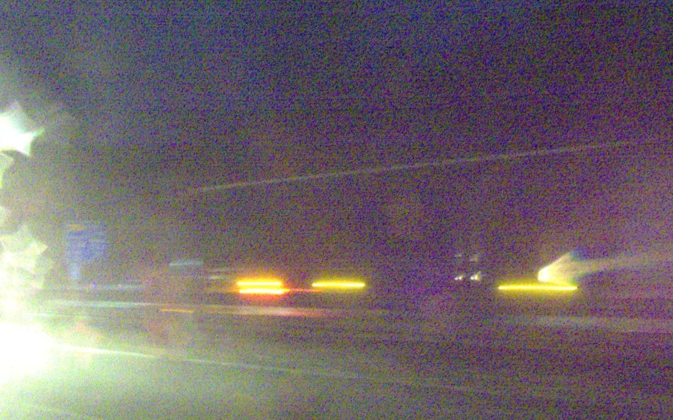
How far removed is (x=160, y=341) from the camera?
1291 cm

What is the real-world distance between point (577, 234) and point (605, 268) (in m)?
0.95

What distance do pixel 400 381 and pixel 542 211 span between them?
27.9 ft

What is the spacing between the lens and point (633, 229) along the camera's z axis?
15819mm

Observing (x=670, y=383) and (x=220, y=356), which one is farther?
(x=220, y=356)

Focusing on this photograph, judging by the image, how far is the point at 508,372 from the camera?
9435mm

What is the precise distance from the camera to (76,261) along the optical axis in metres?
39.0

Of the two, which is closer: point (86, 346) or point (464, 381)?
point (464, 381)

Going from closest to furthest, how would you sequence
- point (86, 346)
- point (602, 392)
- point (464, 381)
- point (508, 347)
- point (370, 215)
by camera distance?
point (602, 392) → point (464, 381) → point (508, 347) → point (86, 346) → point (370, 215)

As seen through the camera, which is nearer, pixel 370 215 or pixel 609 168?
pixel 609 168

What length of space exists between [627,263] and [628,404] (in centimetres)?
819

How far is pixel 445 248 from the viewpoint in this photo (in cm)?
1780

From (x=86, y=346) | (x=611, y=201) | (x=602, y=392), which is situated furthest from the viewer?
(x=611, y=201)

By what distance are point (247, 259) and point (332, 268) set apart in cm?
332

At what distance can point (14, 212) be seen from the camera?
4609 cm

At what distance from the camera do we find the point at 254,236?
68.7 feet

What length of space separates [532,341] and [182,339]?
6705 millimetres

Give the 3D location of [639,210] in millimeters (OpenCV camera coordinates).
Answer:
(6407, 63, 15810)

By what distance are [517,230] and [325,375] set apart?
8.28 m

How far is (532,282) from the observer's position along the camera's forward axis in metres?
16.7

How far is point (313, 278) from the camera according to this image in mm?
19551

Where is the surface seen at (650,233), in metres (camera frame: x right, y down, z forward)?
(6.58, 0.56, 15.66)

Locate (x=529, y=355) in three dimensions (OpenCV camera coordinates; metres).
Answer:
(2.67, 2.02, 9.79)
